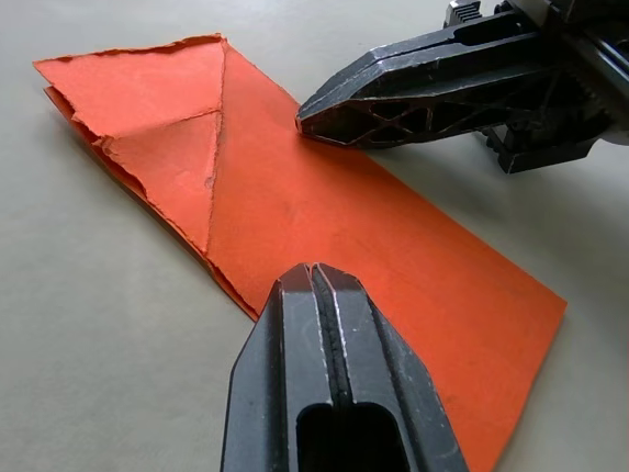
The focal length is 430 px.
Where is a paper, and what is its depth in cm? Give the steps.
Pixel: (188, 124)
Edges: (80, 56), (524, 399)
Size in pixels = √((524 − 80)² + (399 − 56)²) = 561 px
Actual size ≈ 15.7 cm
Depth = focal length × actual size ÷ size in pixels = 430 × 15.7 ÷ 561 = 12.0 cm
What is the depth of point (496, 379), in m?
0.101
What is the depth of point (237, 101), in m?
0.138
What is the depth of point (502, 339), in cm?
10.8
